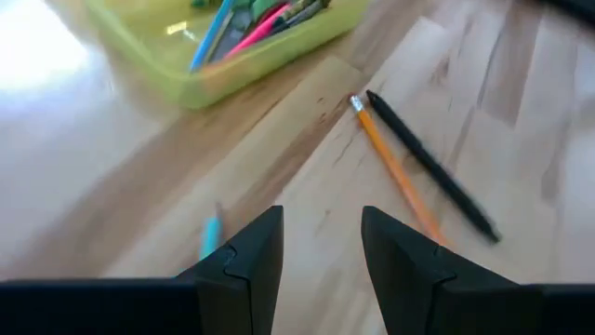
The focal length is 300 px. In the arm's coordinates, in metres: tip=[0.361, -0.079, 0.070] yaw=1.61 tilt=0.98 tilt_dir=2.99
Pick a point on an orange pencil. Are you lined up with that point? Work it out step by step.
Orange pencil: at (400, 172)
Going straight down, the gripper lands at: (284, 275)
Gap right in the picture: about 0.080 m
Gap up in the picture: about 0.075 m
Picture right, in the arm's axes = (cos(yaw), sin(yaw)) = (cos(1.61), sin(1.61)) = (-0.039, 0.999)
Picture up, in the arm's axes = (-sin(yaw), cos(yaw)) = (-0.999, -0.039)
Move = gap right * picture right + gap up * picture up = 0.080 * (-0.039, 0.999) + 0.075 * (-0.999, -0.039) = (-0.078, 0.077) m
Goal = tip + move = (0.361, -0.079) + (-0.078, 0.077) = (0.283, -0.002) m
Distance to move = sqrt((-0.078)^2 + 0.077^2) = 0.110 m
Lined up (within 0.02 m)? 0.110 >= 0.02, so no
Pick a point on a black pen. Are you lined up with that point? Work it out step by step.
Black pen: at (432, 167)
Going straight down, the gripper lands at: (284, 275)
Gap right in the picture: about 0.105 m
Gap up in the picture: about 0.080 m
Picture right, in the arm's axes = (cos(yaw), sin(yaw)) = (cos(1.61), sin(1.61)) = (-0.039, 0.999)
Picture up, in the arm's axes = (-sin(yaw), cos(yaw)) = (-0.999, -0.039)
Move = gap right * picture right + gap up * picture up = 0.105 * (-0.039, 0.999) + 0.080 * (-0.999, -0.039) = (-0.084, 0.102) m
Goal = tip + move = (0.361, -0.079) + (-0.084, 0.102) = (0.277, 0.023) m
Distance to move = sqrt((-0.084)^2 + 0.102^2) = 0.132 m
Lined up (within 0.02 m)? 0.132 >= 0.02, so no
